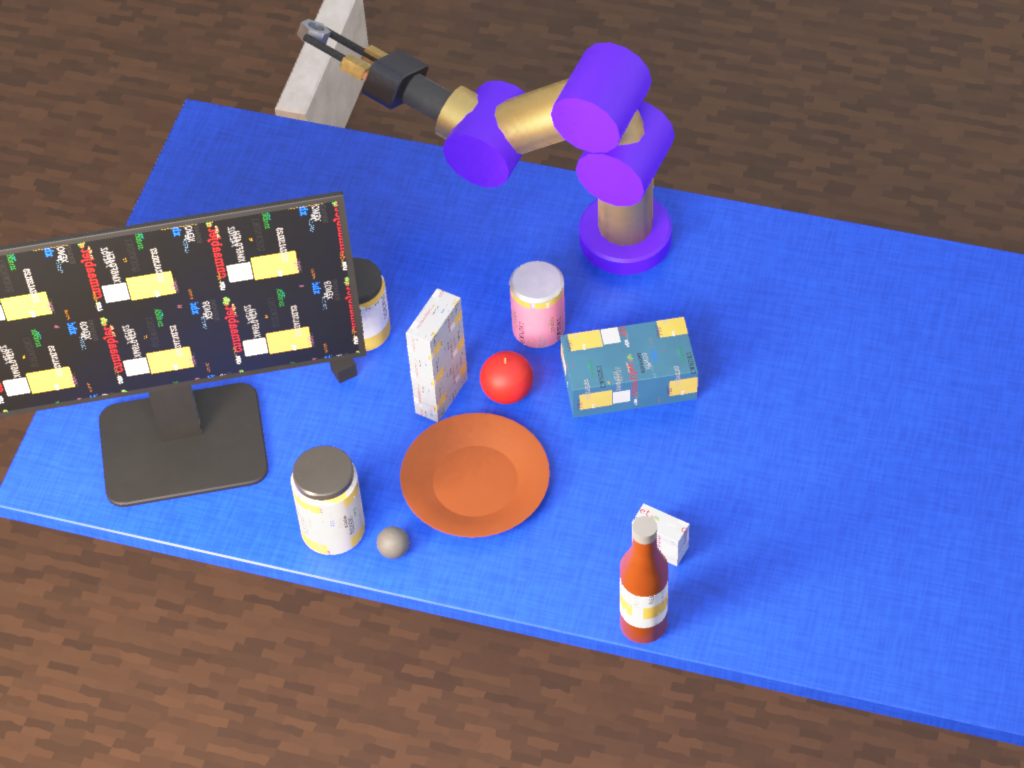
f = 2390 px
[request] distance camera the nut @ [313, 30]
Report lengths in metres. Digits only.
[reply] 3.36
[request] How far is it from pixel [594, 129] over to the plate @ [474, 475] in metres? Digits only.
[reply] 0.49
[request] How far does the camera sit from the plate @ [474, 475] in metres? Digits only.
[reply] 3.20
[request] Can you tell how far pixel [718, 582] is from the camera in metres? Digits only.
[reply] 3.10
[request] The box @ [629, 367] — depth in metres? Digits only.
[reply] 3.22
